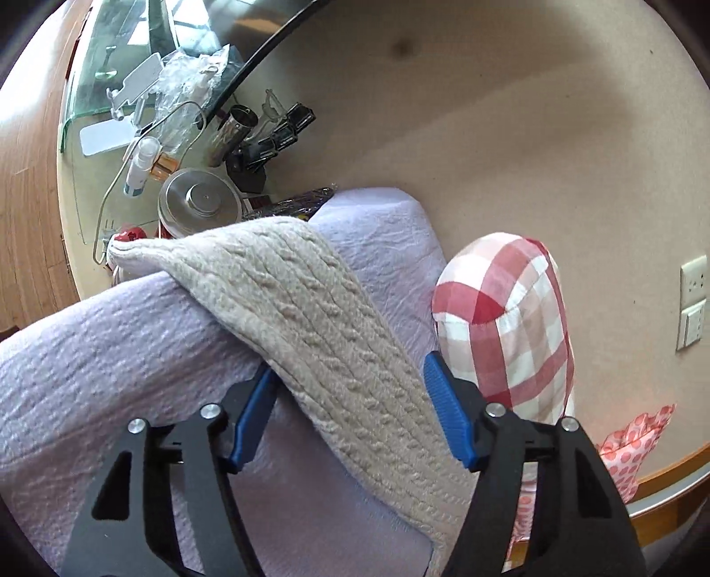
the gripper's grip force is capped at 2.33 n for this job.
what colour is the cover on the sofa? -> pale lavender
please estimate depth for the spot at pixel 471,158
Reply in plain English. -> 13.2 inches, roughly.
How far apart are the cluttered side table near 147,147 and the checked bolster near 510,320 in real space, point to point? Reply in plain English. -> Somewhere around 18.3 inches.
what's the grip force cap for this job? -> it's capped at 2.33 n.
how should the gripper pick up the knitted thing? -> pinch a fold of the fabric gently and lift slowly so the knit doesn't snag or stretch.
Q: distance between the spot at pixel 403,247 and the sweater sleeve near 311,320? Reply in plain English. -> Just about 6.1 inches.
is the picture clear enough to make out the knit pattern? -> yes, it's sharp enough that the cable knit shows up clearly.
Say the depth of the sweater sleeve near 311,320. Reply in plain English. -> 5.2 inches from the camera.
